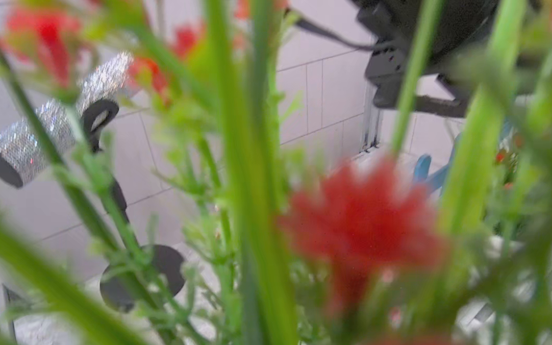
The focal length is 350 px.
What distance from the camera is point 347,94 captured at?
77.2 cm

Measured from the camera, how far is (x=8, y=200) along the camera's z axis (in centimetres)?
47.4

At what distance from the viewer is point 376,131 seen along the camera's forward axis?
2.479 ft

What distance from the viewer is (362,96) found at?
2.614ft

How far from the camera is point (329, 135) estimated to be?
30.78 inches
